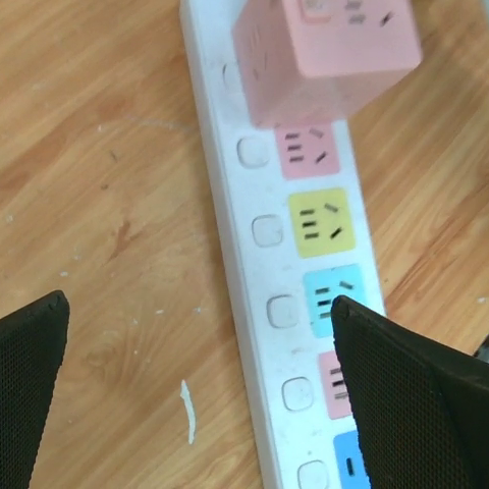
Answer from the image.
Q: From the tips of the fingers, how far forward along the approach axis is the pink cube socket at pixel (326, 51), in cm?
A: 9.4 cm
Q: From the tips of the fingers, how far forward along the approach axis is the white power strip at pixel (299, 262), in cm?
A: 6.0 cm
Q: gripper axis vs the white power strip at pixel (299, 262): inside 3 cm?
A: no
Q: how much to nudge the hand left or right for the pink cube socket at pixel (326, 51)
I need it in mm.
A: 50 mm right
